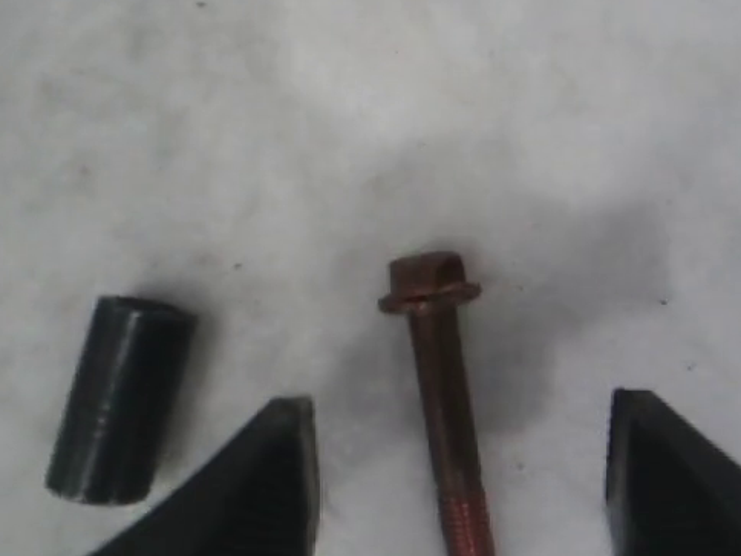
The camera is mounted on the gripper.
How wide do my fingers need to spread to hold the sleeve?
1.7 centimetres.
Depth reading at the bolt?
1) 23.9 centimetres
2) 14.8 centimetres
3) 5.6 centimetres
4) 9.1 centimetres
2
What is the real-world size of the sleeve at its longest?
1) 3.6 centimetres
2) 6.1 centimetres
1
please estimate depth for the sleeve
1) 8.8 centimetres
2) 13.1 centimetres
2
